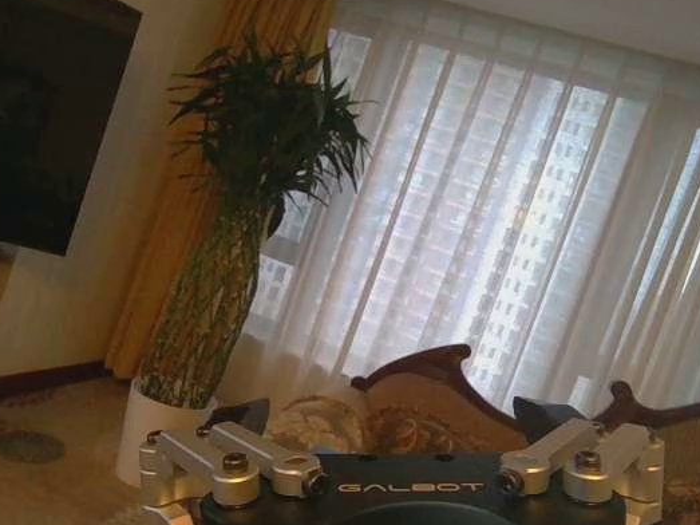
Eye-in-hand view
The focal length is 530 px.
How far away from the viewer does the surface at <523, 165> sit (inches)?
95.3 in from the camera.
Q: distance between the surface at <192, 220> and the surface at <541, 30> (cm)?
I get 187.2 cm.
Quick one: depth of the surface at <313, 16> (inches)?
Depth: 100.1 in.
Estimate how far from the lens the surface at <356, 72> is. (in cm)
About 261.9 cm from the camera.
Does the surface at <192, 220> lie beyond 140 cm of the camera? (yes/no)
yes
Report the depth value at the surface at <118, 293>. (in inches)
103.9 in.
